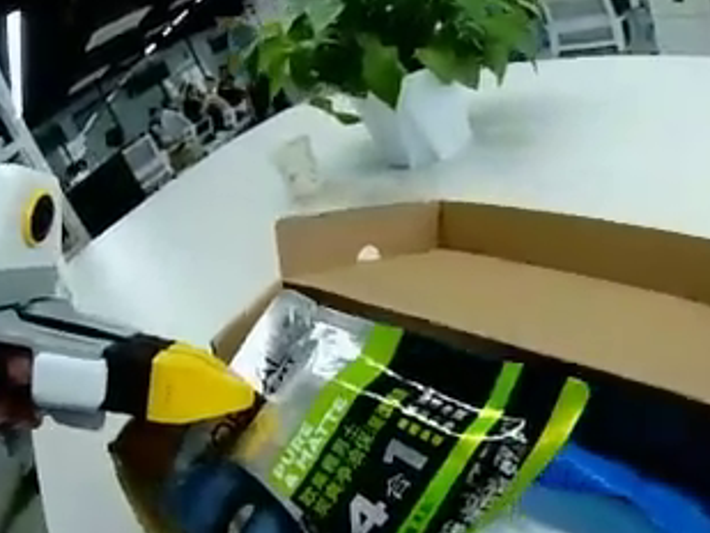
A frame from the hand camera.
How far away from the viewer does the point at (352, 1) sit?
49.4 centimeters
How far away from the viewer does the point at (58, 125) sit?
515.1 centimeters
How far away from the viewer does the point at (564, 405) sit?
12.0 centimeters
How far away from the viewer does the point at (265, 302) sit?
30.2 centimeters
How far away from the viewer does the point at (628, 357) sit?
15.9 centimeters
